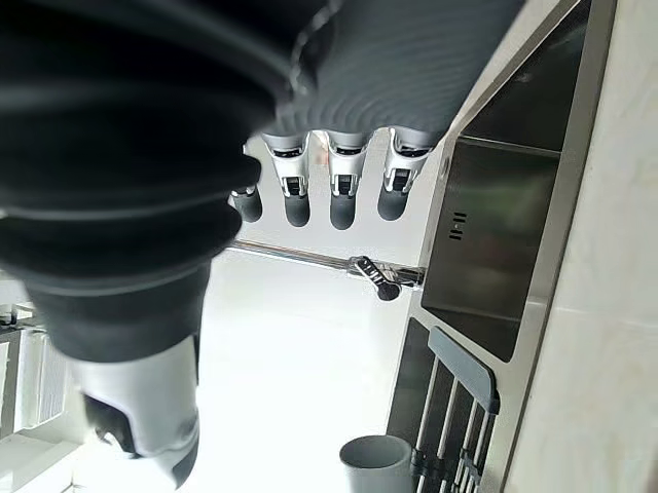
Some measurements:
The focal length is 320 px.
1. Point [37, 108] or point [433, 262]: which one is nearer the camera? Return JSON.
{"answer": "point [37, 108]"}
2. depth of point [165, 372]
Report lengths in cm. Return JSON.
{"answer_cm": 6.1}
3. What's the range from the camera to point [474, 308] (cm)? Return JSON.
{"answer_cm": 50.7}
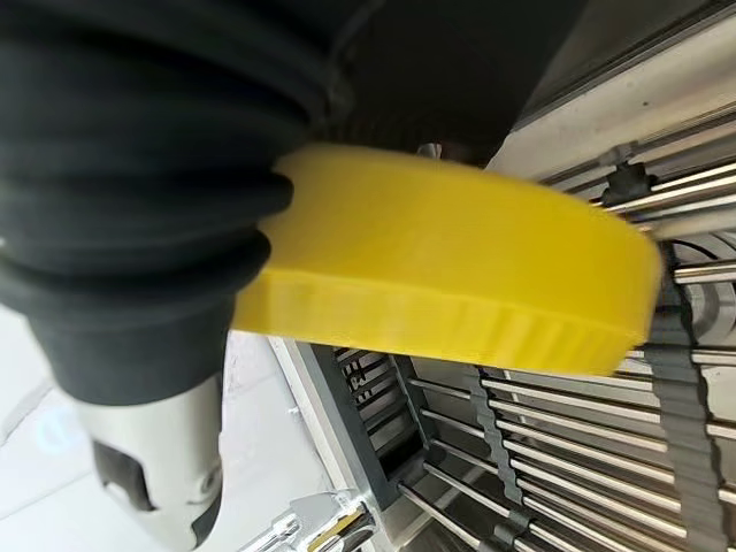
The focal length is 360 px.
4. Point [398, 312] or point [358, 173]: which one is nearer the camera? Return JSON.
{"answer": "point [358, 173]"}
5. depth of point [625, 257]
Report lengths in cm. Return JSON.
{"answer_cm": 8.7}
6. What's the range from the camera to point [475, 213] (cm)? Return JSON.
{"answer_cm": 7.3}
